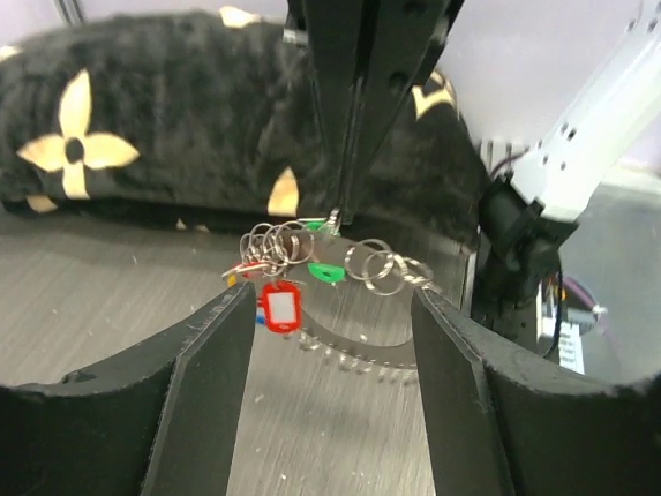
Q: is pixel (151, 36) closer than 100 cm to the camera
Yes or no?
A: Yes.
Q: Measure how much further back pixel (524, 252) is relative to pixel (374, 25). Tell me briefly.
A: Pixel (524, 252) is farther by 25.4 cm.
Q: How far is pixel (5, 255) from where the picture was taken? Tell me briefly.
A: 56.3 cm.
Q: Depth-wise, which is further back, pixel (448, 466) or pixel (130, 124)? Tell me briefly.
A: Pixel (130, 124) is the farther one.
Q: Let me know whether pixel (351, 270) is farther from the camera than 14 cm. Yes or no?
A: Yes.
Q: Checking: how far is pixel (151, 36) from pixel (524, 252)? Tell me briefly.
A: Around 45.7 cm.
